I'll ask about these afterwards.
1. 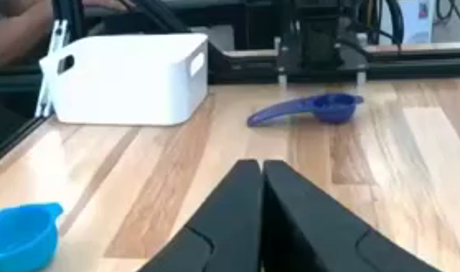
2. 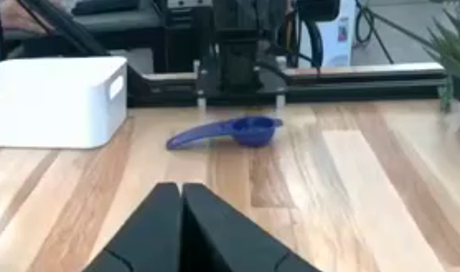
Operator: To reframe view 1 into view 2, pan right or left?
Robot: right
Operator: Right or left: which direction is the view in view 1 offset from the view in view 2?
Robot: left
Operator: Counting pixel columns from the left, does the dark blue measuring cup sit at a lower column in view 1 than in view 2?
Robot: no
